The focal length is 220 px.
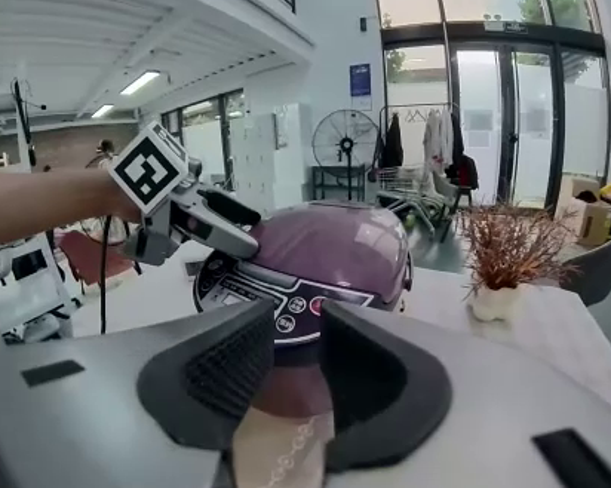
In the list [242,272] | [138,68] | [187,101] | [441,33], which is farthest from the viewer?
[187,101]

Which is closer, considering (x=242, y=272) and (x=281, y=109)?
(x=242, y=272)

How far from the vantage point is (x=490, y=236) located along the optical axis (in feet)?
1.111

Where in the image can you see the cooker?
[321, 244]

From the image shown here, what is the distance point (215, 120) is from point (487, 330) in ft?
17.035

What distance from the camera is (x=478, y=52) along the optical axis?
190.2 centimetres

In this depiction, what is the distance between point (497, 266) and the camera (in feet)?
1.097

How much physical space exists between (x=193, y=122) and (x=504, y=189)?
241.45 inches

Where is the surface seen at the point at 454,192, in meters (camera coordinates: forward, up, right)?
(1.967, 0.457, 1.486)

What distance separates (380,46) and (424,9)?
0.943 metres

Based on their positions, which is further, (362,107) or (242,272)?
(362,107)

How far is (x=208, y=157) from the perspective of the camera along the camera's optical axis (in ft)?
15.014

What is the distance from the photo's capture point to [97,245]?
164.8cm

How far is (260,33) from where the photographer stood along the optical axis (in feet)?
5.640

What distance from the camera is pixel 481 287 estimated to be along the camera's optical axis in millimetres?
376

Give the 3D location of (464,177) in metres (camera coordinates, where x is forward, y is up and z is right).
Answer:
(2.383, 0.743, 1.996)

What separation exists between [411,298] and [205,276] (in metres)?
0.442

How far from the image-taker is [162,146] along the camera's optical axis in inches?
7.40
